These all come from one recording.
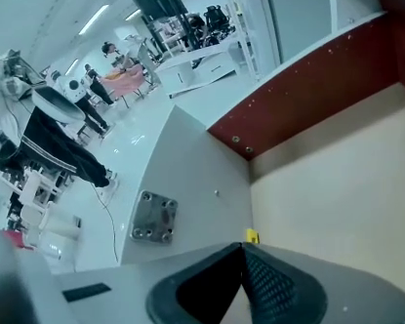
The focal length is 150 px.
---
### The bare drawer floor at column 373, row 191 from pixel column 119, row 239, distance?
about 49.0 inches

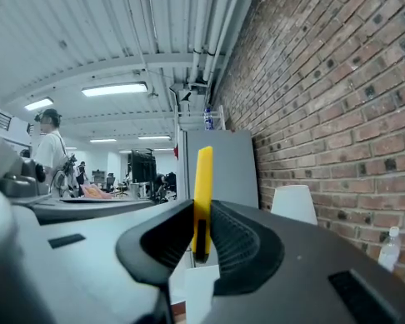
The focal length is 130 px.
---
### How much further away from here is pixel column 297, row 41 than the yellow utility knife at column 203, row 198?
about 9.3 inches

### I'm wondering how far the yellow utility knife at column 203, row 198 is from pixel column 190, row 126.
about 65.0 inches

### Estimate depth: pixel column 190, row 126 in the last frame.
about 65.8 inches

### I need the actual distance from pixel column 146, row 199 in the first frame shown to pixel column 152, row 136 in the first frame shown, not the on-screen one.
about 59.9 inches

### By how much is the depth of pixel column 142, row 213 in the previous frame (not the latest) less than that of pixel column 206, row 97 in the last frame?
75.0 inches

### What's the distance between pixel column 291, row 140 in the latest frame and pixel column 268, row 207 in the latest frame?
about 20.3 inches

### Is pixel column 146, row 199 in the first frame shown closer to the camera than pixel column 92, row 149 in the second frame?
yes

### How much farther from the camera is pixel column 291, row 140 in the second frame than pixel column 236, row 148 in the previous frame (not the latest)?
14.2 inches

